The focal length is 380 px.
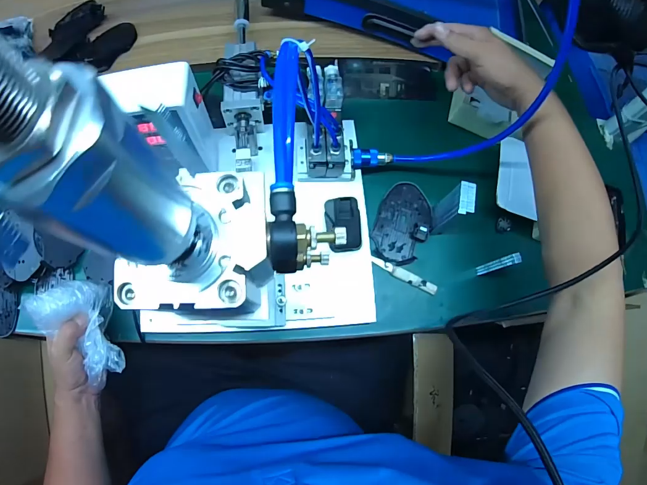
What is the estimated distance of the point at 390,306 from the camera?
1.665 feet

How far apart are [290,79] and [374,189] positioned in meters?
0.348

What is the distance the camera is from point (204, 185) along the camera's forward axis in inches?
6.46

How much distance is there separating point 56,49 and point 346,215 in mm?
604

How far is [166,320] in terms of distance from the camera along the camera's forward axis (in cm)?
45.1

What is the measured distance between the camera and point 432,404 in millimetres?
548

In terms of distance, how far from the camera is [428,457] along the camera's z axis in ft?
0.958

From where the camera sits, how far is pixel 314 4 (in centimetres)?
50.6

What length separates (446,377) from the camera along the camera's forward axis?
61.0cm

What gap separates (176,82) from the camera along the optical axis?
0.321 metres

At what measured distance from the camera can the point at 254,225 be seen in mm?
162

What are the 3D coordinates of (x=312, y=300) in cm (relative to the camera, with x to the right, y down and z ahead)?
(-1.3, 7.1, 45.9)

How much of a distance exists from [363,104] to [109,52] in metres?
0.447

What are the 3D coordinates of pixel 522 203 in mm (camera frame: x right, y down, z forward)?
(278, -51, 473)

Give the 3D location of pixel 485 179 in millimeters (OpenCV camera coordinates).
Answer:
(242, -90, 523)
